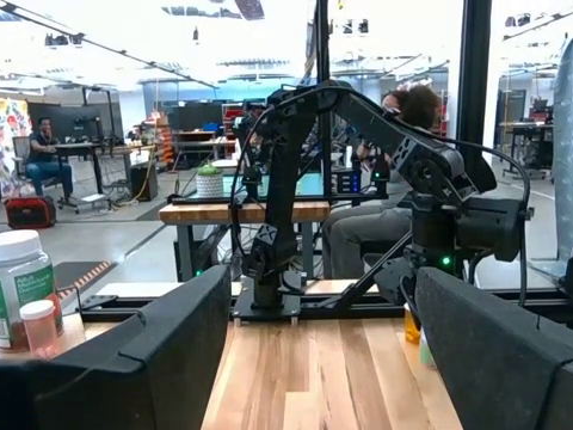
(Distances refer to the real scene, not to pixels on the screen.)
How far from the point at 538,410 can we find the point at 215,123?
18.487ft

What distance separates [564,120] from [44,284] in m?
3.312

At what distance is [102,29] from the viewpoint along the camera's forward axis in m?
4.945

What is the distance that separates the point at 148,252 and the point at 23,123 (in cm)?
307.2

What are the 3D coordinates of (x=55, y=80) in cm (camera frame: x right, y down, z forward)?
(-311.1, -180.9, 525.1)

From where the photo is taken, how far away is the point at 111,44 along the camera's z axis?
5031 mm

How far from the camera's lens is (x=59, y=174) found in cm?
526.8

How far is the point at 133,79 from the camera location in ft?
17.409

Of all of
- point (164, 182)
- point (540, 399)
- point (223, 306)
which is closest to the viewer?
point (540, 399)

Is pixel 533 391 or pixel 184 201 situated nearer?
pixel 533 391

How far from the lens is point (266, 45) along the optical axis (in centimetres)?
503.5

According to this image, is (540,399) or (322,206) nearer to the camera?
(540,399)

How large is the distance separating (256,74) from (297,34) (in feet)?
2.460

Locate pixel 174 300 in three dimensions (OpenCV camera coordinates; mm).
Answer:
(-23, 18, 81)

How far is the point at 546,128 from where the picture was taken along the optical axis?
4.907 metres

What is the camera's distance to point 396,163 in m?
0.542

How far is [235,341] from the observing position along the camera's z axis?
67.2 cm
